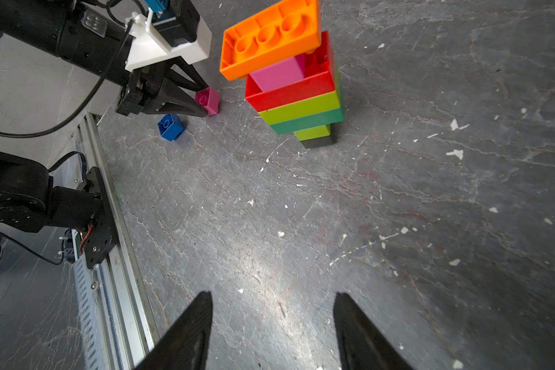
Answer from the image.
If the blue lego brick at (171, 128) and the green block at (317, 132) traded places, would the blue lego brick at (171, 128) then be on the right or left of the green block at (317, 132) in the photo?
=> right
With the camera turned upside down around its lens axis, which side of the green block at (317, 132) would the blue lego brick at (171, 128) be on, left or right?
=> right
